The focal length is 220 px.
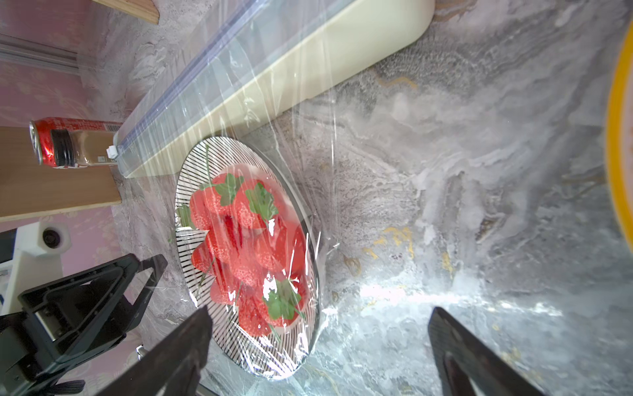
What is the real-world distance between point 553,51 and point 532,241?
82mm

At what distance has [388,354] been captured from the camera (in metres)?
0.165

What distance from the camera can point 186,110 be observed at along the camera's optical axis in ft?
0.546

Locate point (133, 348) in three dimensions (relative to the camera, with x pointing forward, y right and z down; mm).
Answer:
(596, -494, 387)

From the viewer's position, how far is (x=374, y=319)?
0.552ft

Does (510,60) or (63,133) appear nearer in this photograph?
(510,60)

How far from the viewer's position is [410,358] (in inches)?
6.14

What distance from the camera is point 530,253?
0.366 feet

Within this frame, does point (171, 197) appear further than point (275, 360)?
Yes

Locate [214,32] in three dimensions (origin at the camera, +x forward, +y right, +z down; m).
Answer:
(0.134, -0.062, -0.091)

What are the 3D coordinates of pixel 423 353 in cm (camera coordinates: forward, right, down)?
(15.0, 7.2, 10.0)

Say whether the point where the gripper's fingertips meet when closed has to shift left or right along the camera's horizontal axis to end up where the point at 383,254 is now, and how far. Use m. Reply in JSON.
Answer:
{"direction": "right", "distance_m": 0.046}

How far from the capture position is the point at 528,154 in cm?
10.7

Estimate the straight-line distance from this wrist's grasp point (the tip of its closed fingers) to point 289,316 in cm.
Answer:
8.4

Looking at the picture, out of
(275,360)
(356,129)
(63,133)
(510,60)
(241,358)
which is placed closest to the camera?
(510,60)

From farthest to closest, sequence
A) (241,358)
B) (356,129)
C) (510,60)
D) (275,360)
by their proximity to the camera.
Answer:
(241,358)
(275,360)
(356,129)
(510,60)

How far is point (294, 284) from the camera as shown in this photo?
0.163 m

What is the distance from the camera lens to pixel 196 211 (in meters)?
0.218

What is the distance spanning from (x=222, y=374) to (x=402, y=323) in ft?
1.022

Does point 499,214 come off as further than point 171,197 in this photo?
No

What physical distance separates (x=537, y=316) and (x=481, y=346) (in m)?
0.072

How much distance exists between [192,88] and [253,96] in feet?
0.165

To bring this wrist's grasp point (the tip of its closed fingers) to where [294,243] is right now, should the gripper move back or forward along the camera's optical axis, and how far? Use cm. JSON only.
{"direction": "forward", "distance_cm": 6.8}

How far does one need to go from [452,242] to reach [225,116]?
0.557ft

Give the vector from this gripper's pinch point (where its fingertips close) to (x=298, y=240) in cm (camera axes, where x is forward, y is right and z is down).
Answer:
(6.6, -1.4, -1.9)

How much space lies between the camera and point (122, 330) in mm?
242

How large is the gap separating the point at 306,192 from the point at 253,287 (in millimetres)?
85
